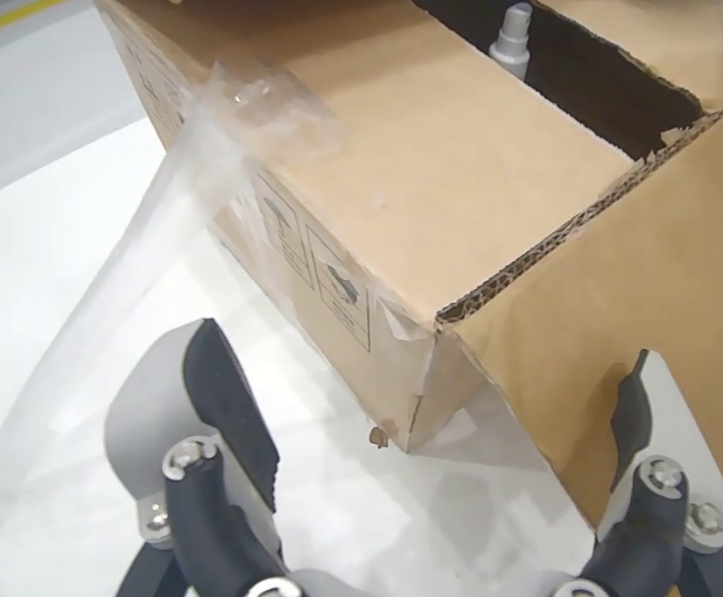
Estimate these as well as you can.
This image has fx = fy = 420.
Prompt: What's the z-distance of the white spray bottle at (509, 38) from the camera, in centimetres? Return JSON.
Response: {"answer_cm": 24.4}

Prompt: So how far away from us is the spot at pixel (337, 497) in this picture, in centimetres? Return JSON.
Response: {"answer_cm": 23.9}

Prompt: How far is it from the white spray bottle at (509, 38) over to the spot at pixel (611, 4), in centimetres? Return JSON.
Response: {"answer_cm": 5.8}

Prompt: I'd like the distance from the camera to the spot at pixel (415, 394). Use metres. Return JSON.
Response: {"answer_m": 0.157}

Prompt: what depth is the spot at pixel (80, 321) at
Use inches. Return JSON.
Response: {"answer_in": 11.5}

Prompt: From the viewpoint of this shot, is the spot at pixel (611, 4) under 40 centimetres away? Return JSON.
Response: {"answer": true}

